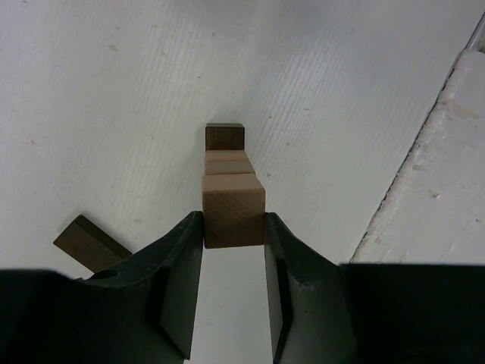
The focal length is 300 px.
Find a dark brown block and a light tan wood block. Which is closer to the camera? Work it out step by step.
Dark brown block: at (83, 240), depth: about 25.3 cm
Light tan wood block: at (233, 197), depth: about 13.9 cm
Depths: 13.9 < 25.3
Closer to the camera: light tan wood block
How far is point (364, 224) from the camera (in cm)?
28.9
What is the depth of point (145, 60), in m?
0.230
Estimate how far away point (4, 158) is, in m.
0.240
